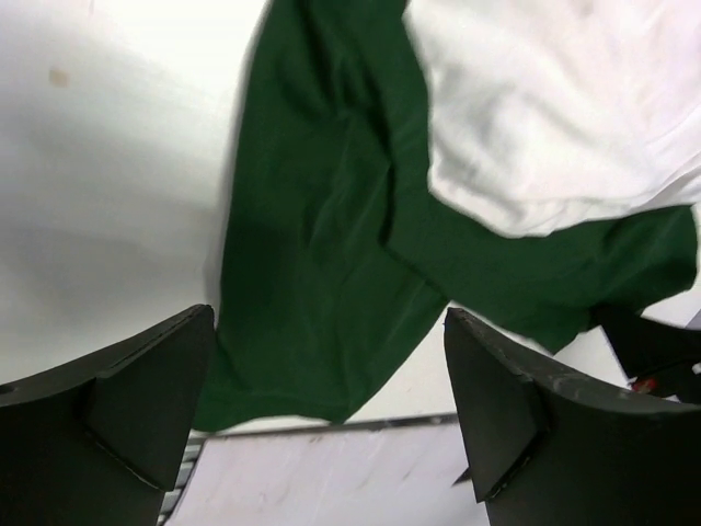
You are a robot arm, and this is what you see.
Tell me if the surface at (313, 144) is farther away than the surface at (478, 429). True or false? True
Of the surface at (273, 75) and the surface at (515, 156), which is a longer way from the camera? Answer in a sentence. Comparing the surface at (273, 75) with the surface at (515, 156), the object at greater depth is the surface at (515, 156).
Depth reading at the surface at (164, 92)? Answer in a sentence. In this image, the depth of the surface at (164, 92) is roughly 0.178 metres.
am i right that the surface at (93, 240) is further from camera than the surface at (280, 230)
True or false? False
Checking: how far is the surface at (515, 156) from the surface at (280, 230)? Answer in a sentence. The real-world distance between the surface at (515, 156) and the surface at (280, 230) is approximately 0.142 metres.
